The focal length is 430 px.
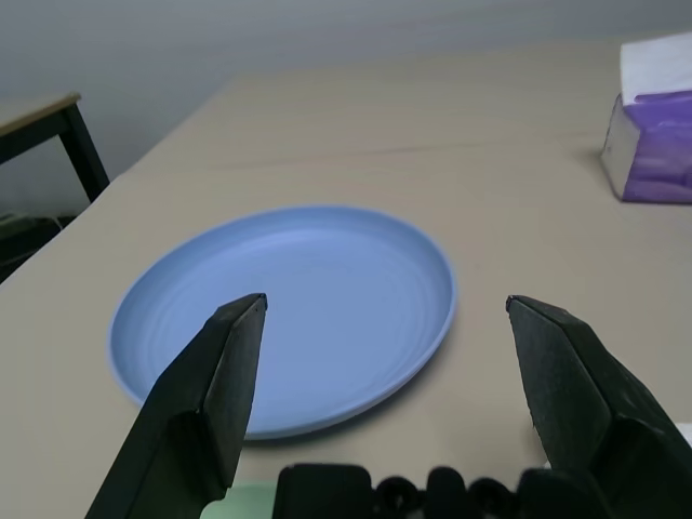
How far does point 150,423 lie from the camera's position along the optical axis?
0.072 m

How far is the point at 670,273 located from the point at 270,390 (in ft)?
0.808

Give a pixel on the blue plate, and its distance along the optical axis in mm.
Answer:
[287,314], 258 mm

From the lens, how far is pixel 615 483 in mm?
75

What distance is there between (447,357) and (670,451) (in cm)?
16.0

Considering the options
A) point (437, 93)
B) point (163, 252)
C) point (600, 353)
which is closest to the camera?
point (600, 353)

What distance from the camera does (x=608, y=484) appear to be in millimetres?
76

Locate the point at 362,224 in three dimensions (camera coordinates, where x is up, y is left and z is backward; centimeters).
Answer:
(2.5, -1.1, -30.7)

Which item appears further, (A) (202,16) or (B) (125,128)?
(B) (125,128)

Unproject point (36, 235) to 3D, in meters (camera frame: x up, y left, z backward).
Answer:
(0.115, 1.522, -2.065)

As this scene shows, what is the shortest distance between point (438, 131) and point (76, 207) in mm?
2274

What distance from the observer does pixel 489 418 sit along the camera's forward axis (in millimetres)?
190

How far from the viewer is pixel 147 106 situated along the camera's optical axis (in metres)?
1.810

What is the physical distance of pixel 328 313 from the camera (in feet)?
0.834

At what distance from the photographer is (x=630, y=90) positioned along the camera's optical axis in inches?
12.97

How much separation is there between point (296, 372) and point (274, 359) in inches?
0.70

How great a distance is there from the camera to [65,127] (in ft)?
3.925

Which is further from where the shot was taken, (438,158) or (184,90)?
(184,90)
